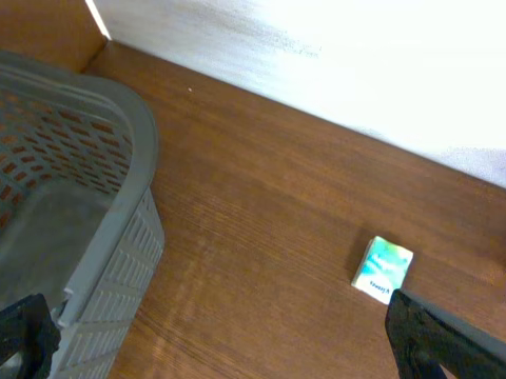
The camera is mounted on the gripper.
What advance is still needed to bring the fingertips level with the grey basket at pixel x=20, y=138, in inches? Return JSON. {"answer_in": 13.5}
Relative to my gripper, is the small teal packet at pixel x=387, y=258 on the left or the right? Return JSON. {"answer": "right"}
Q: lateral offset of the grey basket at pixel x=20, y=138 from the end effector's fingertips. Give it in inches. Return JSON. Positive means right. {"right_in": -10.0}
